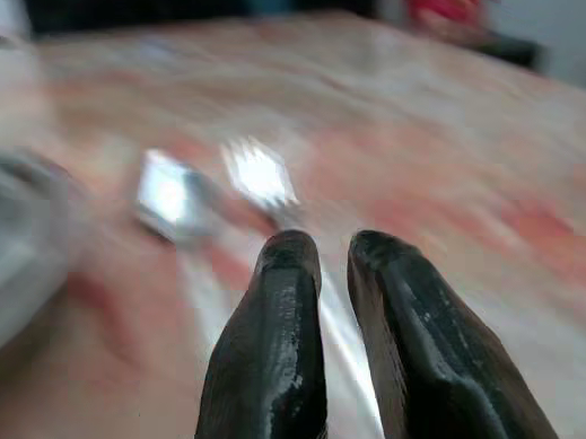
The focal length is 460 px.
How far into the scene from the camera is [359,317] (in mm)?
93

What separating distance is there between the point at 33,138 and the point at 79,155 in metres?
0.076

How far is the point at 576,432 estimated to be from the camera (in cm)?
13.6

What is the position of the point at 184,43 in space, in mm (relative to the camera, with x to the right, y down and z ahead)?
(-184, -298, 752)

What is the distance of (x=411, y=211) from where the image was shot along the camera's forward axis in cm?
24.4

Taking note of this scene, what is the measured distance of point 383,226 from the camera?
232 millimetres

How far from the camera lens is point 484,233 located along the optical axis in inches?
8.84

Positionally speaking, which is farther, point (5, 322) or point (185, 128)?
point (185, 128)

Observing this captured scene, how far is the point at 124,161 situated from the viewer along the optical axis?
12.45 inches

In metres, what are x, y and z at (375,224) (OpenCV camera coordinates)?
(0.042, 0.002, 0.233)

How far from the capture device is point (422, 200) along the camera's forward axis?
254mm

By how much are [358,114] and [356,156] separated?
0.301 feet

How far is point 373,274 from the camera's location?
78 mm

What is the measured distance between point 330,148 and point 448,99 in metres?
0.157

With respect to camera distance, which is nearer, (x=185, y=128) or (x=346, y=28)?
(x=185, y=128)

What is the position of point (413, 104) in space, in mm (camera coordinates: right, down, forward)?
(107, -103, 404)

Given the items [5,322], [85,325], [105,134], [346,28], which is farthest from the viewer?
[346,28]

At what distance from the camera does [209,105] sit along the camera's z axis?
1.409 ft

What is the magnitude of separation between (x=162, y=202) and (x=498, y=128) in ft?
0.843

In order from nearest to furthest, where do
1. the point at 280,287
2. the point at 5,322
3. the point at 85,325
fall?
the point at 280,287 → the point at 5,322 → the point at 85,325

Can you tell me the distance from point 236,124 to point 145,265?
193 mm

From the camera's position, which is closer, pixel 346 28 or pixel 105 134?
pixel 105 134

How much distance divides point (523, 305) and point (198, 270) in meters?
0.138
